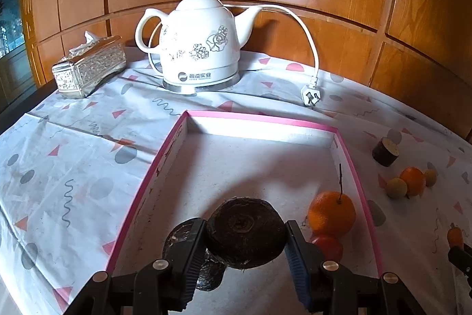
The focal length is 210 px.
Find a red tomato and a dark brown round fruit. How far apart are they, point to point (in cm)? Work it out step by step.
Red tomato: pixel (332, 249), depth ≈ 13.4 cm
Dark brown round fruit: pixel (245, 229), depth ≈ 10.3 cm
Gap across the image ≈ 6.9 cm
Depth gap = 13.4 − 10.3 = 3.1 cm
Distance = √(gap across the image² + depth gap²) = √(6.9² + 3.1²) = 7.6 cm
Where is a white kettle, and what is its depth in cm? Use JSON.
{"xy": [201, 39], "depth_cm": 27.6}
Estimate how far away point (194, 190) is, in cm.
19.1
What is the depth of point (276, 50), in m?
0.411
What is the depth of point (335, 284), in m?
0.063
